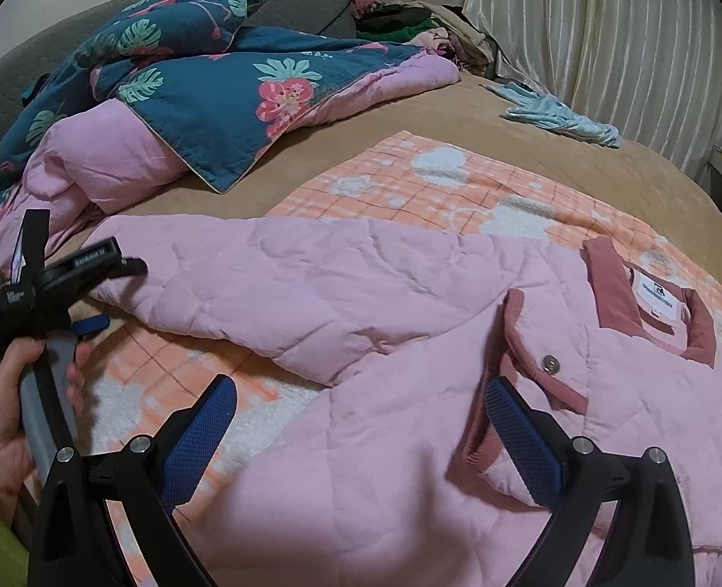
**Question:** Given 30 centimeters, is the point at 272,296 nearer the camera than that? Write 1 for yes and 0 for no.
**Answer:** 1

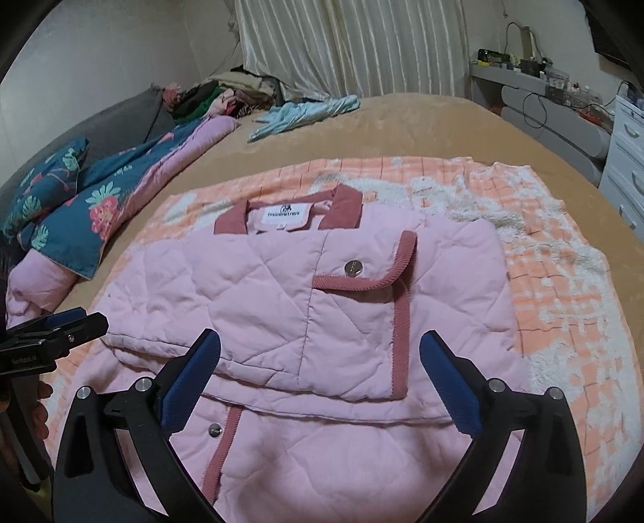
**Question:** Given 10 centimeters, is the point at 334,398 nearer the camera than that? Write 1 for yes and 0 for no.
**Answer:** 0

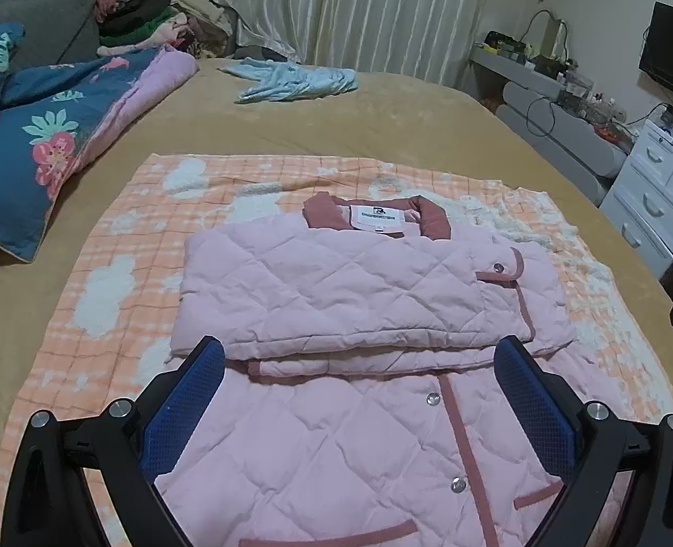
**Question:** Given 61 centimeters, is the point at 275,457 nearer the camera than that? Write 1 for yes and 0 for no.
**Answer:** 1

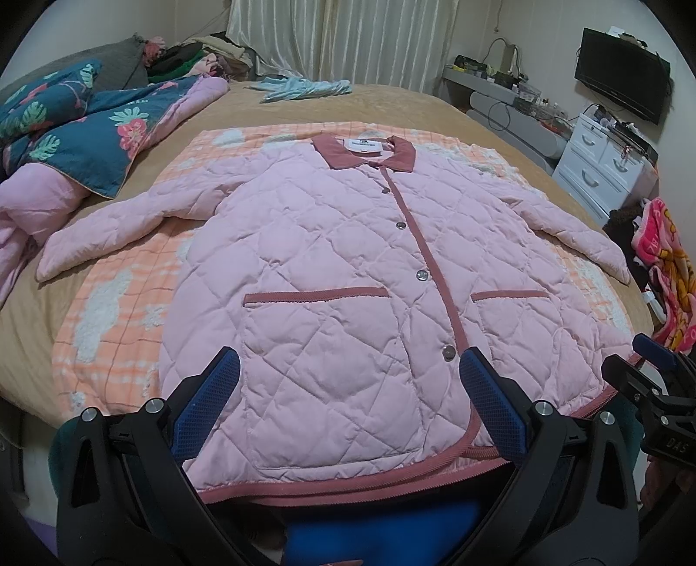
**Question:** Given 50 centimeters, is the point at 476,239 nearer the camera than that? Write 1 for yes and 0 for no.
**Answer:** 1

